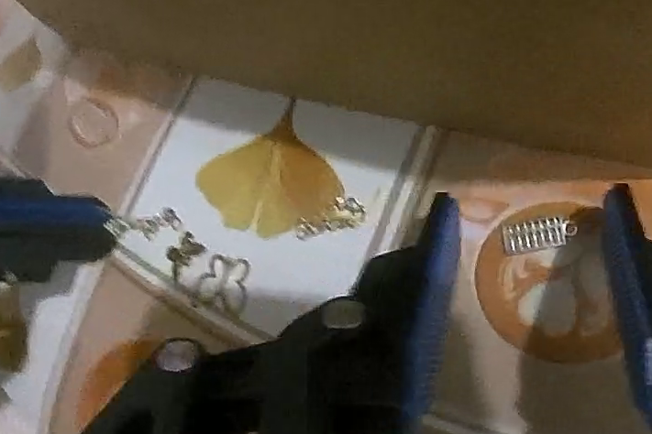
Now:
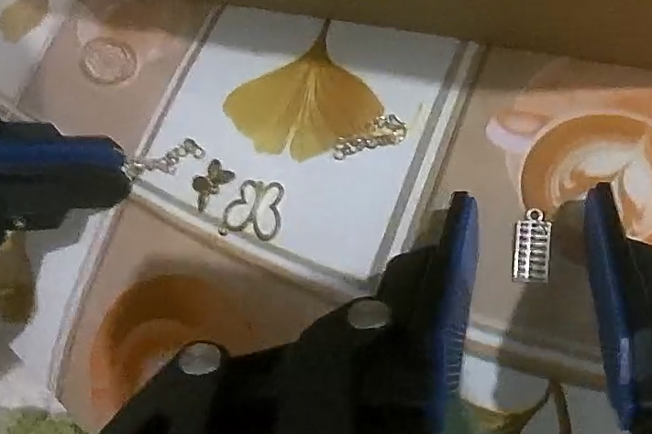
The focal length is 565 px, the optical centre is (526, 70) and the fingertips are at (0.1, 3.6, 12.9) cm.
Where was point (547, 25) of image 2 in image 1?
[504, 110]
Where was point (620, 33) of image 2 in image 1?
[579, 121]
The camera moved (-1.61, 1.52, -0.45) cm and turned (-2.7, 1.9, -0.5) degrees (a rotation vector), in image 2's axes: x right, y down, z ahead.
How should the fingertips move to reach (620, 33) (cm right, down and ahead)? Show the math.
Match in image 1: (579, 121)
Lens distortion: small
Without the rotation = (579, 121) rotated by (2.7, -1.9, 0.5) degrees = (560, 95)
Parallax in y = 95 - 33 = 62 px
Pixels from centre = 95 - 70 = 25 px
Depth = (focal length * move down - pixels from centre * move ahead) / parallax = (565 * 1.52 - 25 * (-0.45)) / 62 = (858.8 - (-11.25)) / 62 = 870.05 / 62 = 14.0 cm
Right of the camera = (x - centre x) * depth / focal length = (620 - 526) * 14.0 / 565 = 2.3 cm
Down from the camera = (y - centre y) * depth / focal length = (33 - 70) * 14.0 / 565 = -0.9 cm
Offset = (right, down, depth) - fingertips = (2.3, -0.9, 14.0) - (0.1, 3.6, 12.9) = (2.2, -4.5, 1.1) cm
Would closing now pinch that exact spot? no
